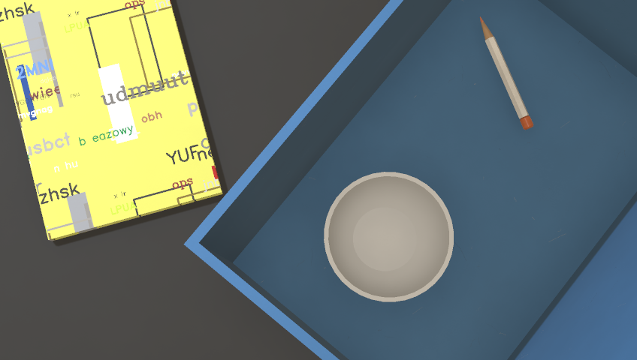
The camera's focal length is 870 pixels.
<question>How far back from the lens is the pencil @ (507, 78)? Roughly is fine.</question>
<answer>Estimated at 62 cm.</answer>
<question>Tell me the distance from the viewpoint to the bowl @ (388, 236). Roughly is fine.</question>
<answer>61 cm, roughly.</answer>
<question>Please report the distance between the lens and pixel (33, 262). Roughly is fine.</question>
<answer>Depth: 61 cm.</answer>
<question>Pixel (260, 275) is how far from the camera? Roughly is fine.</question>
<answer>Around 61 cm.</answer>
<question>Can you tell how far pixel (55, 30) is from the camera? Roughly is fine.</question>
<answer>Depth: 62 cm.</answer>
<question>Pixel (415, 175): less than 30 cm from camera?</question>
<answer>no</answer>
<question>For this image, determine the depth of pixel (217, 357). Roughly is fine.</question>
<answer>It's about 60 cm away.</answer>
